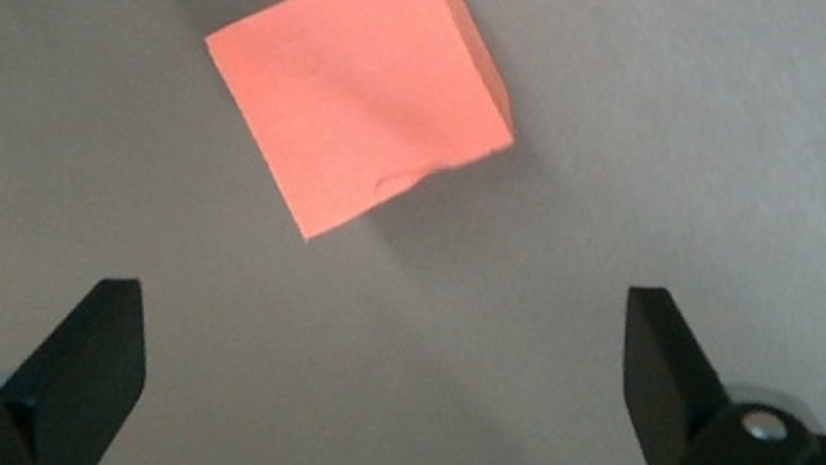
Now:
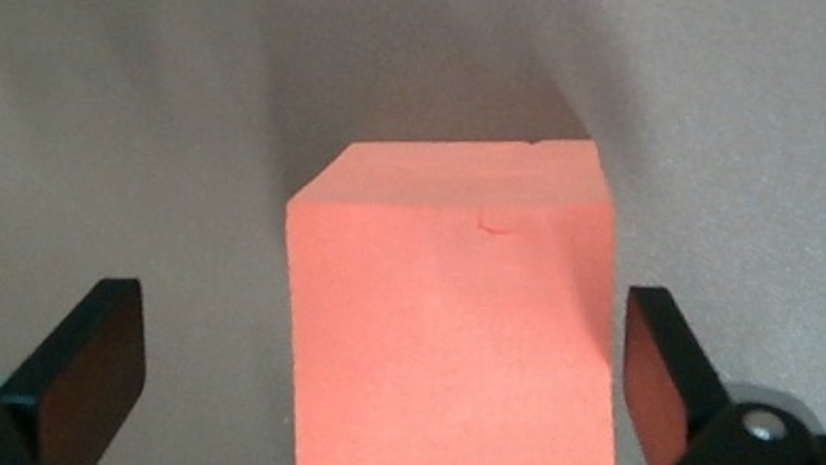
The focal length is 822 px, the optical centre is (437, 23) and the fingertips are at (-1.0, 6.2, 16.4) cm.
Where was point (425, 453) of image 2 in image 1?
[375, 164]
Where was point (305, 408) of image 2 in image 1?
[280, 171]
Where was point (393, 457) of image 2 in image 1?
[355, 176]
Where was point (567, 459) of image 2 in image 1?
[470, 123]
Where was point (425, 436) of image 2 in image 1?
[371, 153]
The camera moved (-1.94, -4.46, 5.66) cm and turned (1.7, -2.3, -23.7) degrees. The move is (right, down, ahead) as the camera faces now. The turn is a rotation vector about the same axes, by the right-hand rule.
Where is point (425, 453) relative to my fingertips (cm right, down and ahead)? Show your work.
Same point in image 1: (375, 164)
Lens distortion: small
With the camera's turn undone = (375, 164) rotated by (-1.7, 2.3, 23.7) degrees = (351, 158)
Shift in y = 158 − 453 = -295 px
Pixels from centre = 158 − 23 = 135 px
Depth = (focal length × move down − pixels from centre × move ahead) / shift = (822 × (-4.46) − 135 × 5.66) / (-295) = (-3666.12 − 764.1) / (-295) = -4430.22 / (-295) = 15.0 cm
Right of the camera = (x − centre x) × depth / focal length = (425 − 437) × 15.0 / 822 = -0.2 cm
Down from the camera = (y − centre y) × depth / focal length = (453 − 23) × 15.0 / 822 = 7.8 cm
Offset = (right, down, depth) − fingertips = (-0.2, 7.8, 15.0) − (-1.0, 6.2, 16.4) = (0.8, 1.6, -1.4) cm
Between the fingers? maybe
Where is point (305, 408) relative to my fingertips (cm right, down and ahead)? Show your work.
Same point in image 1: (280, 171)
Lens distortion: small
With the camera's turn undone = (280, 171) rotated by (-1.7, 2.3, 23.7) degrees = (262, 126)
Shift in y = 126 − 408 = -282 px
Pixels from centre = 126 − 23 = 103 px
Depth = (focal length × move down − pixels from centre × move ahead) / shift = (822 × (-4.46) − 103 × 5.66) / (-282) = (-3666.12 − 582.98) / (-282) = -4249.1 / (-282) = 15.1 cm
Right of the camera = (x − centre x) × depth / focal length = (305 − 437) × 15.1 / 822 = -2.4 cm
Down from the camera = (y − centre y) × depth / focal length = (408 − 23) × 15.1 / 822 = 7.1 cm
Offset = (right, down, depth) − fingertips = (-2.4, 7.1, 15.1) − (-1.0, 6.2, 16.4) = (-1.4, 0.9, -1.3) cm
Between the fingers? yes
